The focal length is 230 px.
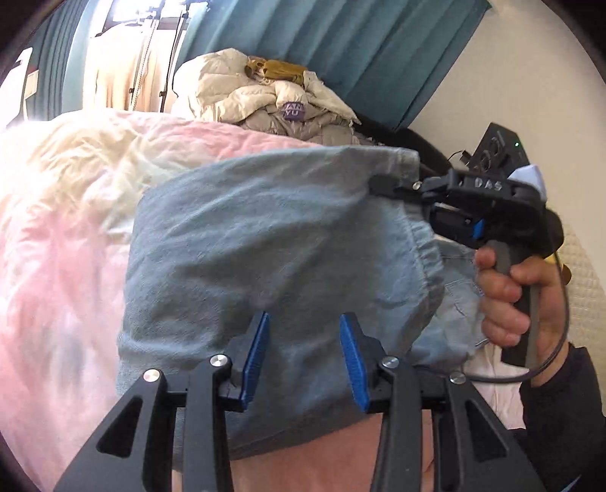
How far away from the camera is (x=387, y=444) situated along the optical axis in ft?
0.147

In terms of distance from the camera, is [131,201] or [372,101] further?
[372,101]

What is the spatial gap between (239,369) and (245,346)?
1.5cm

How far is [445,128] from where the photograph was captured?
128.8cm

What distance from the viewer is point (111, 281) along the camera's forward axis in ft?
0.540

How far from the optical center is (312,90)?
867 millimetres

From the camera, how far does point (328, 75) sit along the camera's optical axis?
3.677 feet

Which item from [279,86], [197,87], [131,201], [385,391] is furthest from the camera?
[279,86]

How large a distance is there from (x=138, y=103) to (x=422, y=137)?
76.21 inches

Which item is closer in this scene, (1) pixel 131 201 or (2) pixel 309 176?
(2) pixel 309 176

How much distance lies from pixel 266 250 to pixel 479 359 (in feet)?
1.466

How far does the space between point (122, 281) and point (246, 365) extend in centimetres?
17.6

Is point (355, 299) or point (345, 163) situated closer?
point (355, 299)

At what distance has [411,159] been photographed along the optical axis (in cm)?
19.2

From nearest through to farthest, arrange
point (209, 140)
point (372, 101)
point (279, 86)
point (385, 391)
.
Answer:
point (385, 391)
point (209, 140)
point (279, 86)
point (372, 101)

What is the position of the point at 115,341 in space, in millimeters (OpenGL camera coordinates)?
(-156, -69, -137)

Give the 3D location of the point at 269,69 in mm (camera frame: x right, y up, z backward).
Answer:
(-139, 803, -735)

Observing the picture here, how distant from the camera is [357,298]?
163mm

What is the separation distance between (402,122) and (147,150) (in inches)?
75.51

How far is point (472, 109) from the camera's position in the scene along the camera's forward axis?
1050 millimetres

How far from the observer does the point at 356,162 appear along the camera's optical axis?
0.196 metres

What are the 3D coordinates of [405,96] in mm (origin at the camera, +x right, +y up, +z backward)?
(795, 1251, -1338)

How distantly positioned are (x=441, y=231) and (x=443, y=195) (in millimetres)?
68
